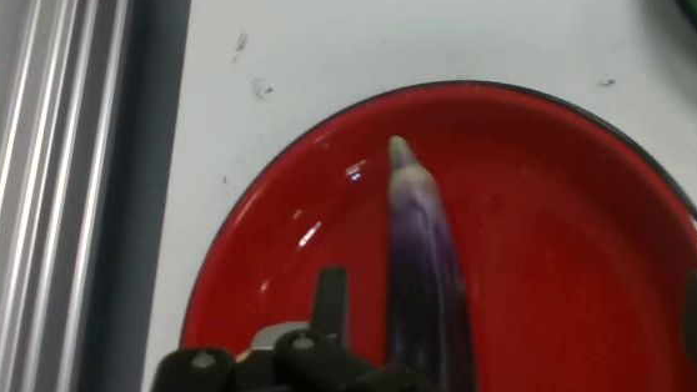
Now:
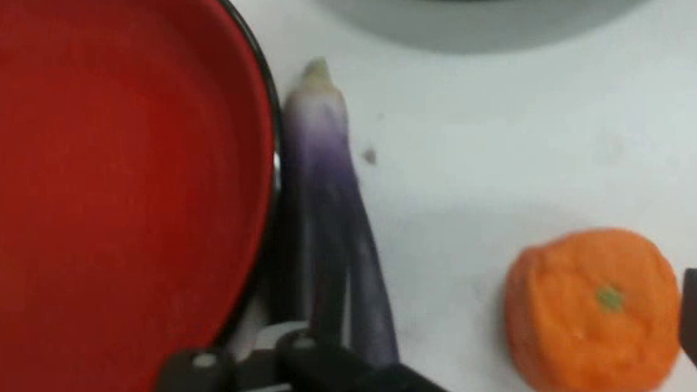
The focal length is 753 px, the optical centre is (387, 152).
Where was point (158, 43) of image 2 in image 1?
[557, 190]
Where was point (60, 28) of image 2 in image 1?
[454, 176]
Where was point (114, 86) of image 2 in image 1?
[515, 236]
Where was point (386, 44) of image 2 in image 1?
out of view
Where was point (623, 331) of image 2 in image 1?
out of view
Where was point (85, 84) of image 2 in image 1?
[486, 233]
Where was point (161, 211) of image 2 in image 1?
[587, 374]
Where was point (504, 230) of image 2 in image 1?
out of view
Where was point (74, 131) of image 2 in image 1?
[481, 282]
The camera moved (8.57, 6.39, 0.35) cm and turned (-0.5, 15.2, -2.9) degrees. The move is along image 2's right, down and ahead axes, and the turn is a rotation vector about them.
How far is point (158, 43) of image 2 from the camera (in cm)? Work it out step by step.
In image 1: (557, 190)
Lens distortion: small
With the camera's turn undone = (557, 190) rotated by (0.5, -15.2, 2.9) degrees = (353, 186)
Disparity in x = 353 − 158 = 195 px
Pixels from centre = 353 − 387 = -34 px
Depth = (focal length × move right − pixels from centre × move ahead) ÷ disparity = (753 × 8.57 − (-34) × 0.35) ÷ 195 = (6453.21 − (-11.9)) ÷ 195 = 6465.11 ÷ 195 = 33.2 cm
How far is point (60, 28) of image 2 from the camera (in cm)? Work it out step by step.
In image 1: (454, 176)
Lens distortion: small
With the camera's turn undone = (454, 176) rotated by (0.5, -15.2, 2.9) degrees = (252, 168)
Disparity in x = 252 − 60 = 192 px
Pixels from centre = 252 − 387 = -135 px
Depth = (focal length × move right − pixels from centre × move ahead) ÷ disparity = (753 × 8.57 − (-135) × 0.35) ÷ 192 = (6453.21 − (-47.25)) ÷ 192 = 6500.46 ÷ 192 = 33.9 cm
